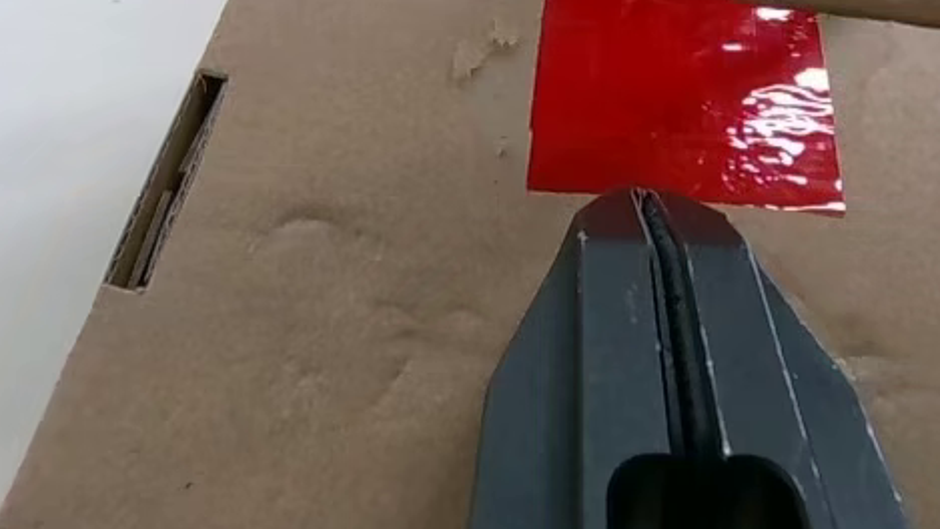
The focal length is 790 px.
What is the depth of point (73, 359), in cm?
8.8
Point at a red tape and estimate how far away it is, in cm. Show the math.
Location: (684, 89)
Endpoints: (536, 80), (830, 102)
Size in pixels = √((830 - 536)² + (102 - 80)²) = 295 px
True size ≈ 4.5 cm
Distance from the camera = focal length × true size / size in pixels = 790 × 4.5 / 295 = 12.1 cm
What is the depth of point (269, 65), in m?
0.12
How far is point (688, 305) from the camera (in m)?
0.07
